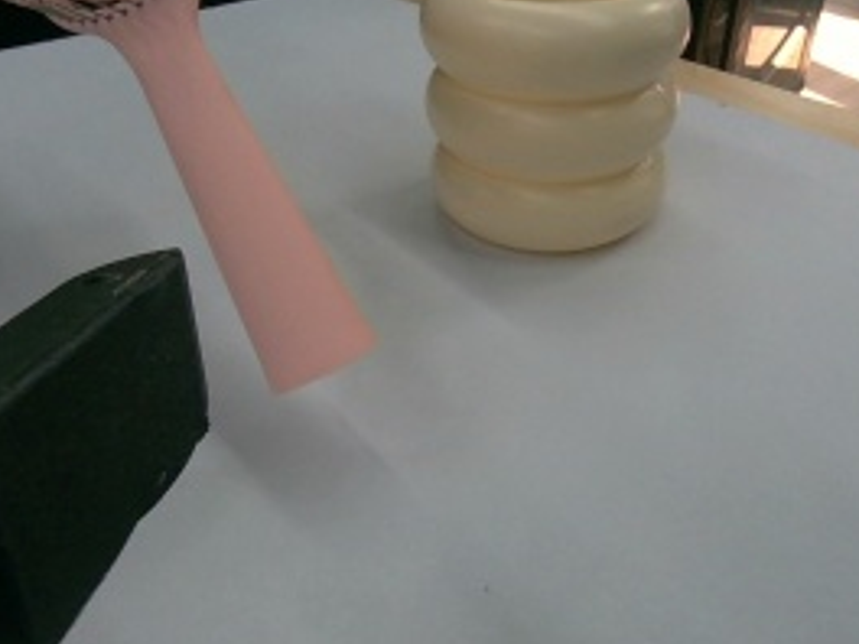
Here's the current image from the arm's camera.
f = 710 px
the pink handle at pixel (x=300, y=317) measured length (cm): 10
